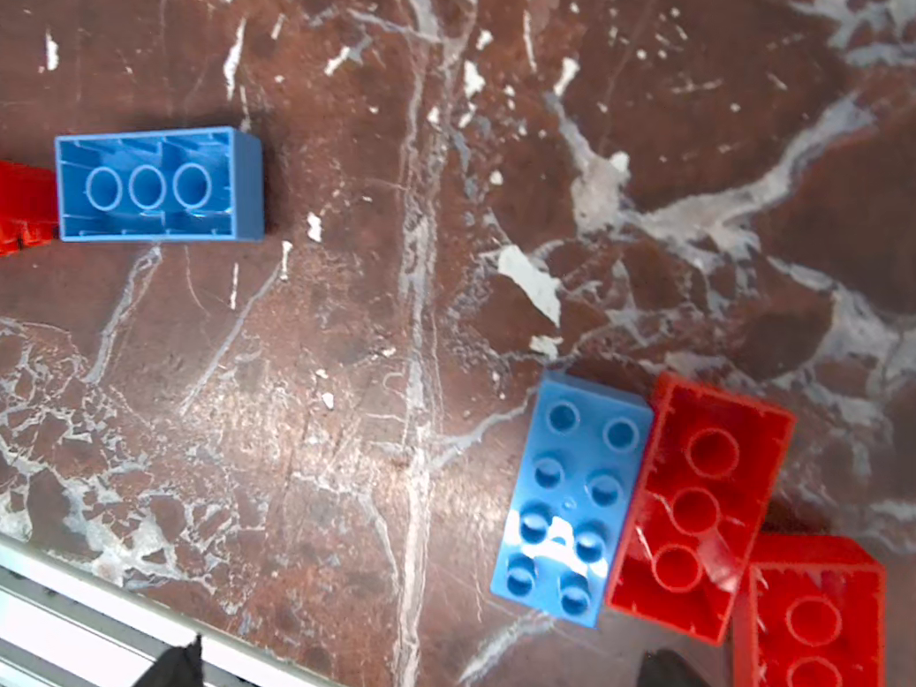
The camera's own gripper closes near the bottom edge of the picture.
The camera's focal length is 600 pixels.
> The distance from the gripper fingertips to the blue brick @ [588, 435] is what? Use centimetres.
10 cm.
